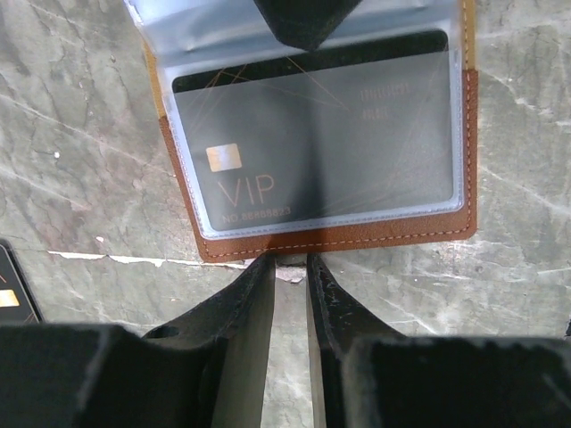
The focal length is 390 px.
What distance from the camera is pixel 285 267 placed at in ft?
0.510

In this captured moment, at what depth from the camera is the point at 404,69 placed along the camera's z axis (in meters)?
0.113

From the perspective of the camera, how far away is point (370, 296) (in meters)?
0.156

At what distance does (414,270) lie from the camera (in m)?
0.149

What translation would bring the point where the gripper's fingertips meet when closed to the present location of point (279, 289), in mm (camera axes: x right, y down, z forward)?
(-4, 13, 11)

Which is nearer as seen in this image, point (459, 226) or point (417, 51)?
point (417, 51)

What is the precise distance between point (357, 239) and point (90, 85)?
0.110 meters

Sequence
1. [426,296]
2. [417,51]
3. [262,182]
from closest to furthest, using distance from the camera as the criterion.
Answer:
[417,51] < [262,182] < [426,296]

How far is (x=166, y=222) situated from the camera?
155mm

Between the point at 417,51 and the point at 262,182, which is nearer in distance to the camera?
the point at 417,51

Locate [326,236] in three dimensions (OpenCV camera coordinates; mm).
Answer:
(15, 8, 141)

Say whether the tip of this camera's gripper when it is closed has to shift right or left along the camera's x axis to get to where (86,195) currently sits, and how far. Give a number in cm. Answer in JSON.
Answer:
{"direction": "left", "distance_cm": 8.0}

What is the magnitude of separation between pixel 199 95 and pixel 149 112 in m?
0.027

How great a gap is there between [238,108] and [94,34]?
0.057 m

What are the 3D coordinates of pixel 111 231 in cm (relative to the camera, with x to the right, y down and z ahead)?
(-7.0, 0.7, 16.0)

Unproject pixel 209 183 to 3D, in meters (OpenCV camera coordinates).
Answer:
(-0.026, -0.011, 0.134)

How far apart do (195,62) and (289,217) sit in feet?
0.192

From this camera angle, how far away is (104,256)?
0.165 m

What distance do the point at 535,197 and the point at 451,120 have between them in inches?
1.82

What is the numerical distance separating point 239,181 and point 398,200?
0.055m

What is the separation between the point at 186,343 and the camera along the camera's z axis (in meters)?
0.064

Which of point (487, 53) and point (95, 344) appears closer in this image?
point (95, 344)

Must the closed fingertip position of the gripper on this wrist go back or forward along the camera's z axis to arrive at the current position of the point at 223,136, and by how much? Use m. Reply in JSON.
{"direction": "back", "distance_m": 0.022}

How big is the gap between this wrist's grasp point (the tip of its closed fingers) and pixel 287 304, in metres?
0.024

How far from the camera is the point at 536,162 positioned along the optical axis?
0.419 feet

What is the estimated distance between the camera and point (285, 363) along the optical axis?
17.5 centimetres

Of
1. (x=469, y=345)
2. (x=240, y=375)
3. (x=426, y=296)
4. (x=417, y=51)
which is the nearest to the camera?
(x=469, y=345)
